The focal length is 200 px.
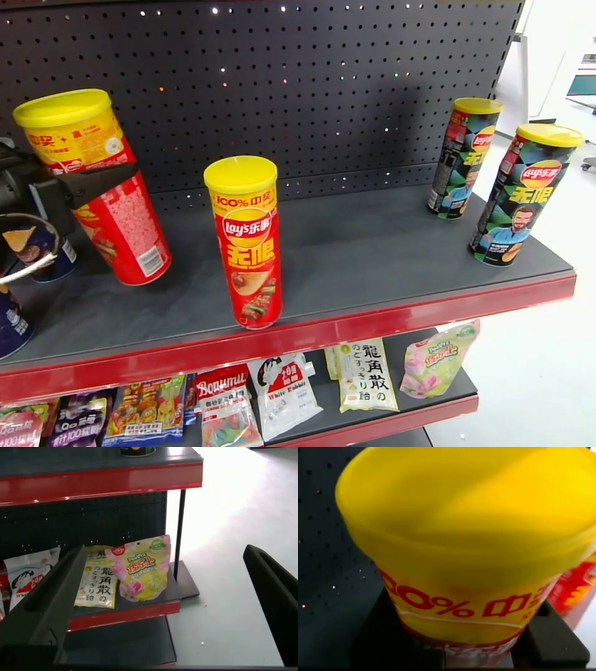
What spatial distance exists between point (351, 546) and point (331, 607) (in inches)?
4.54

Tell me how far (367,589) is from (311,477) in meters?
0.201

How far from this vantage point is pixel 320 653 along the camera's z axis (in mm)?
290

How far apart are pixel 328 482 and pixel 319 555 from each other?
0.109 meters

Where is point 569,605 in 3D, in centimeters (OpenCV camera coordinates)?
(12.8, 4.8, 21.3)

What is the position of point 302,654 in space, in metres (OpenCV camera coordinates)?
(-0.216, 0.142, 0.289)

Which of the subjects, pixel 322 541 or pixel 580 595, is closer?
pixel 580 595

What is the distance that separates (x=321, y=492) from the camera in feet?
0.899

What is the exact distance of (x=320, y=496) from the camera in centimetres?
27.5

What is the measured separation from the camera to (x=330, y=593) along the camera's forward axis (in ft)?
1.120

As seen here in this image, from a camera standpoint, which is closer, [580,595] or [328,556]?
[580,595]

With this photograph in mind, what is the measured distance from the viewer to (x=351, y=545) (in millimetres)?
335

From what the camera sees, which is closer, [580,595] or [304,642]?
[580,595]

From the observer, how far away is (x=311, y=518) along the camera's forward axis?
278mm

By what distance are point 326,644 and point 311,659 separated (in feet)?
0.084

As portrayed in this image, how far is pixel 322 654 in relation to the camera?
28.8cm

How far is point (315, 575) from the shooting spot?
31.2 cm

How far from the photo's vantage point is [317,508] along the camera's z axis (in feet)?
0.913

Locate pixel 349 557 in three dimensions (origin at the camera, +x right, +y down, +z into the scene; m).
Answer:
(-0.168, -0.003, 0.340)

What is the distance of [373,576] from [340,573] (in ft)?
0.208

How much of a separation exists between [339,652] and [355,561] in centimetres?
14.7
